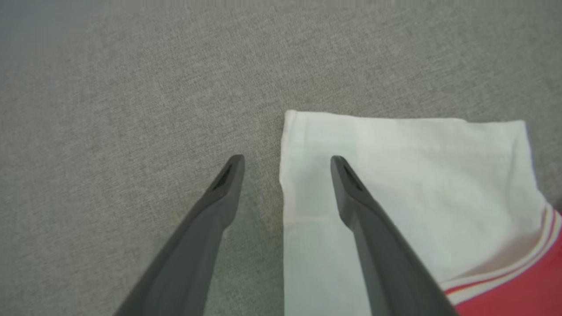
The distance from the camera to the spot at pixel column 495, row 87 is twelve centimetres.
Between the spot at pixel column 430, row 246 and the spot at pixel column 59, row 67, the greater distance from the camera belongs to the spot at pixel column 59, row 67.
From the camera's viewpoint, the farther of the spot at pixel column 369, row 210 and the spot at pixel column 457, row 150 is the spot at pixel column 457, row 150.
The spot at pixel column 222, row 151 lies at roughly twelve centimetres from the camera.
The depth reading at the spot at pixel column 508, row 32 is twelve centimetres.
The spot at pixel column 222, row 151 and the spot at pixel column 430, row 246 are twelve centimetres apart.
